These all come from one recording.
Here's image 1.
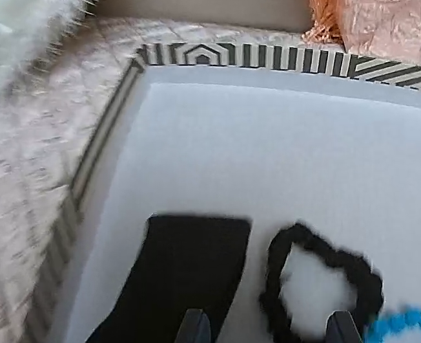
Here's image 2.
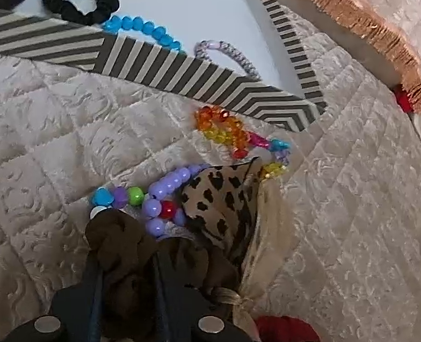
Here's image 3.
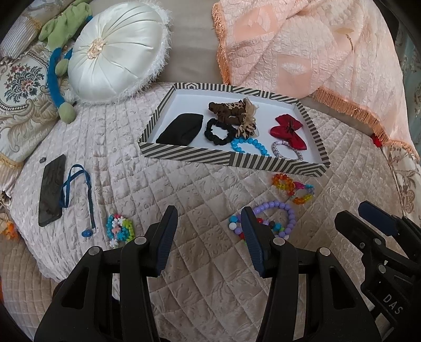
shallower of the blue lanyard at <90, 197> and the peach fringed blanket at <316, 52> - the blue lanyard
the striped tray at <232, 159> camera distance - 9.6 in
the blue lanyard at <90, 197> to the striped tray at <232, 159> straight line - 9.0 in
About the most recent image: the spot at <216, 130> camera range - 12.1 in
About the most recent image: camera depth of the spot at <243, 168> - 10.2 in
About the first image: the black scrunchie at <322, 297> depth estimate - 7.1 in
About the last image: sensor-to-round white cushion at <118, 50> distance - 11.4 in
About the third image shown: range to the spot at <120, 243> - 6.7 in
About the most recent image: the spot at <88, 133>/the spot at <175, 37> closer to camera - the spot at <88, 133>
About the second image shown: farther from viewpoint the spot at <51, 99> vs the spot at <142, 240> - the spot at <51, 99>
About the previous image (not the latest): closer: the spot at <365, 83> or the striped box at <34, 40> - the striped box at <34, 40>
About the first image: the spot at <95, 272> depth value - 7.8 in
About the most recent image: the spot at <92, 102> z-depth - 14.6 in
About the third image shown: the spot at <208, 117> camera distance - 13.0 in
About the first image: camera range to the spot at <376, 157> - 9.2 in
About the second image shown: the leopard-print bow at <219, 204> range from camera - 6.6 in
